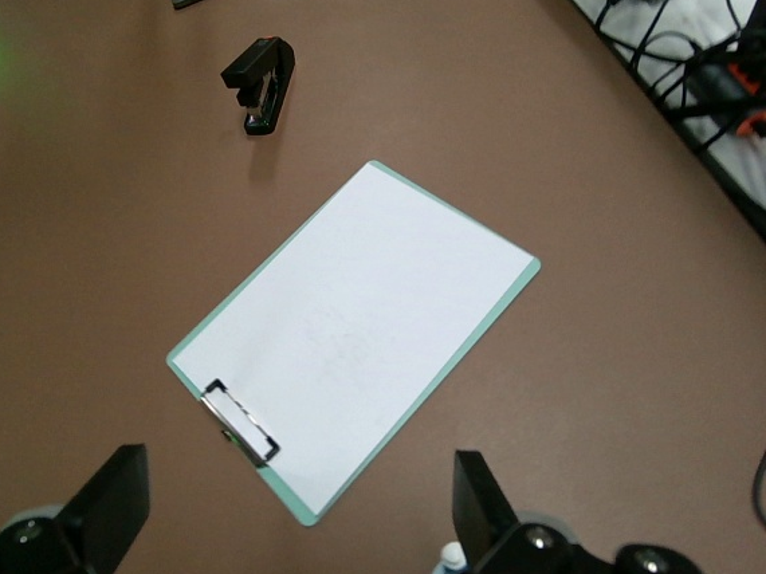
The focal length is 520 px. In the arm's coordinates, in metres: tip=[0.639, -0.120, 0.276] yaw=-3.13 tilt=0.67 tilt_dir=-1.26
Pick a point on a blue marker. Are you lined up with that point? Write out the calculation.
Blue marker: at (447, 562)
Spot straight below the gripper: (408, 520)
Gap right in the picture ≈ 0.032 m
Gap up in the picture ≈ -0.029 m
Picture right, in the arm's axes = (cos(yaw), sin(yaw)) = (cos(-3.13), sin(-3.13)) = (-1.000, -0.012)
Picture up, in the arm's axes = (-sin(yaw), cos(yaw)) = (0.012, -1.000)
Move = gap right * picture right + gap up * picture up = 0.032 * (-1.000, -0.012) + (-0.029) * (0.012, -1.000) = (-0.032, 0.029) m
Goal = tip + move = (0.639, -0.120) + (-0.032, 0.029) = (0.607, -0.091) m
Distance to move = sqrt((-0.032)^2 + 0.029^2) = 0.043 m
Lined up (within 0.02 m)? 0.043 >= 0.02, so no
